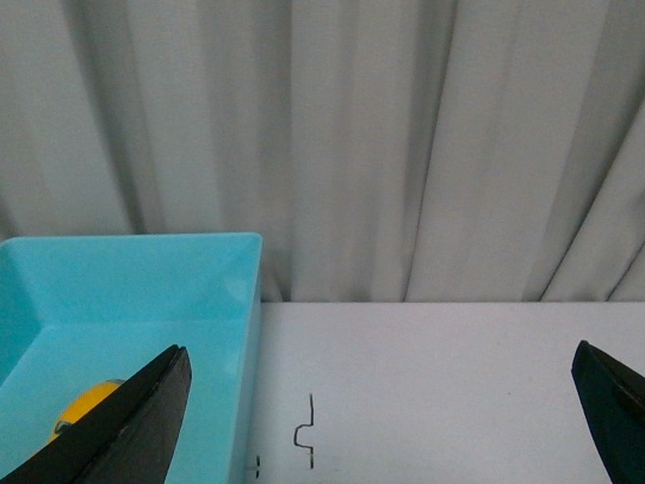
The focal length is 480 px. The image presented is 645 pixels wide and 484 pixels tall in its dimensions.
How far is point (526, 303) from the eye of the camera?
0.530 m

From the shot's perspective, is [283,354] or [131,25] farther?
[283,354]

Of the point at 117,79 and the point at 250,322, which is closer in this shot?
the point at 250,322

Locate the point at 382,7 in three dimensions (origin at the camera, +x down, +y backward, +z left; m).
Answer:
(-0.177, -0.359, -0.045)

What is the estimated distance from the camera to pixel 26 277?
0.453m

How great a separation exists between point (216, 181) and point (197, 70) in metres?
0.099

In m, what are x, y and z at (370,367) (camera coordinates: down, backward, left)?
(0.118, -0.446, -0.045)

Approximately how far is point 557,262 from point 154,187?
425 millimetres

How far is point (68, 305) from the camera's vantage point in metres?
0.474

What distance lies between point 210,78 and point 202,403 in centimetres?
27.3

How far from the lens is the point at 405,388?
42.7 centimetres

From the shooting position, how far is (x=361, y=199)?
1.499 ft

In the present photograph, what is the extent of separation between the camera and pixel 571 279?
1.690 feet

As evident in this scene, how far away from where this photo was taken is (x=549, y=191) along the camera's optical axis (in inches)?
17.45

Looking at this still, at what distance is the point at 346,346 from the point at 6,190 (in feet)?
1.187

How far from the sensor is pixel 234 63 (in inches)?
15.55

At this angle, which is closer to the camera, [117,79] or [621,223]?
[117,79]
